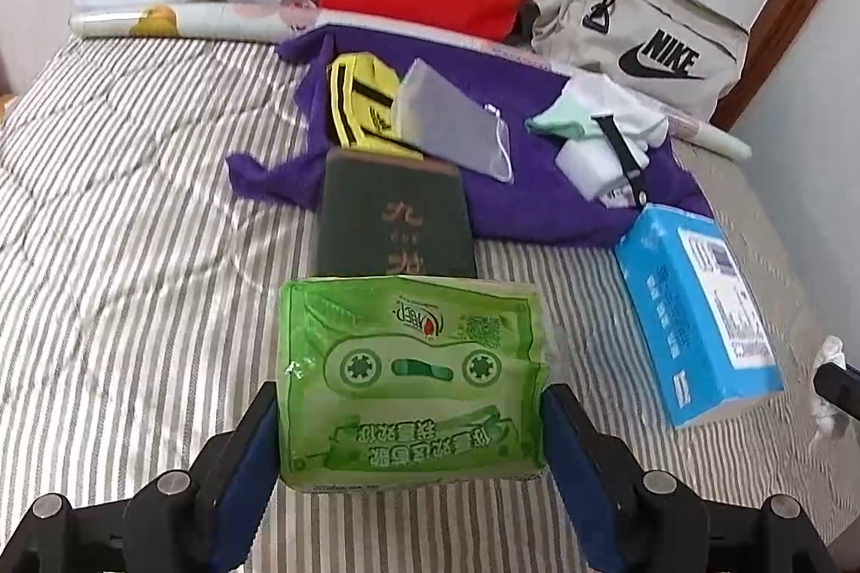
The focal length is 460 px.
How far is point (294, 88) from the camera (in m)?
0.366
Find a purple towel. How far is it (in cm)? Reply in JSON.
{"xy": [542, 209], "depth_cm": 30.8}
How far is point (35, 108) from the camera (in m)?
0.277
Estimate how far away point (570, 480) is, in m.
0.091
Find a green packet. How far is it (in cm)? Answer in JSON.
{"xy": [404, 379], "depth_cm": 10.7}
